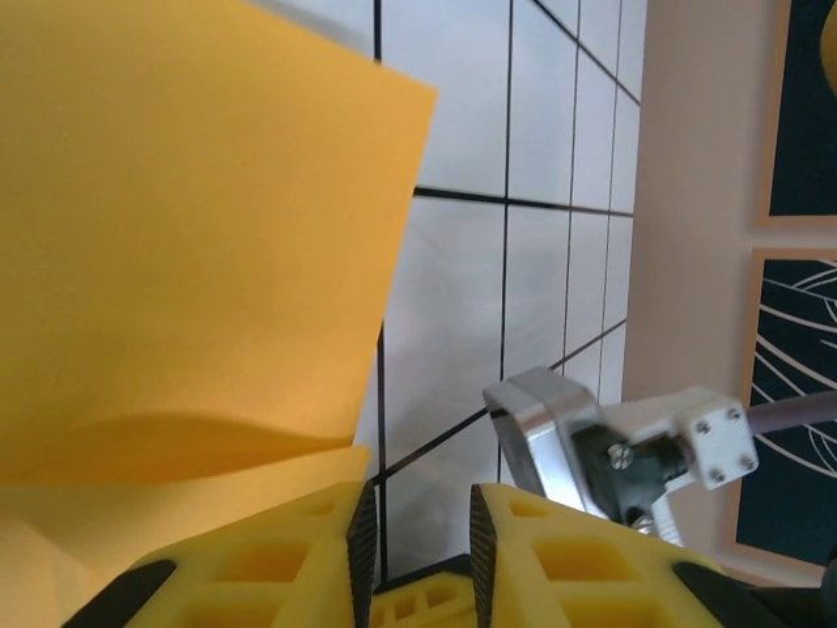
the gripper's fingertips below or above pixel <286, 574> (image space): above
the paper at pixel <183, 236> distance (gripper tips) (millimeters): 76
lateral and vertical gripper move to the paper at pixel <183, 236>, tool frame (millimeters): 53 to the left and 38 up
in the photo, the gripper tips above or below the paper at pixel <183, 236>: below
